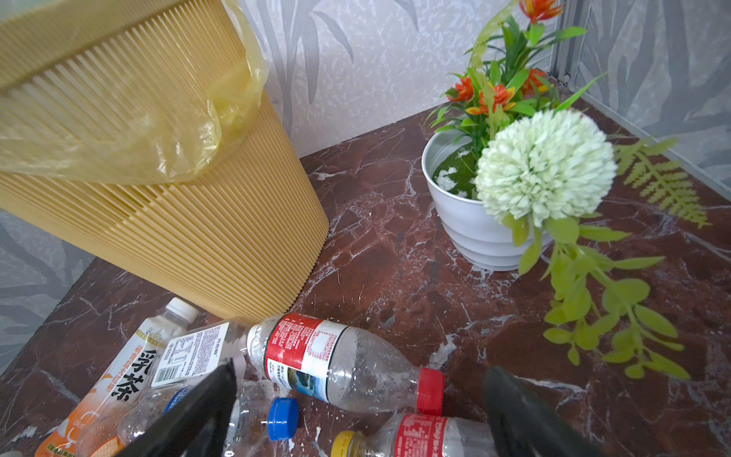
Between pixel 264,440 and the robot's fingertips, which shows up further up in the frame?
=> The robot's fingertips.
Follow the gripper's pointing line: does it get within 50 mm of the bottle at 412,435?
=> No.
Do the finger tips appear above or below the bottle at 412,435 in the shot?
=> Above.
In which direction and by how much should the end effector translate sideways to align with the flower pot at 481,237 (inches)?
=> right 4.3
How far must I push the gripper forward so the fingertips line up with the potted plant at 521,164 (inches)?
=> 3.0
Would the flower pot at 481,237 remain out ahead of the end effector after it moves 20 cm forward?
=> No.
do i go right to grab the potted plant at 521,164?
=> Yes.
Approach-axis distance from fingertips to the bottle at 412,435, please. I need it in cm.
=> 3.4
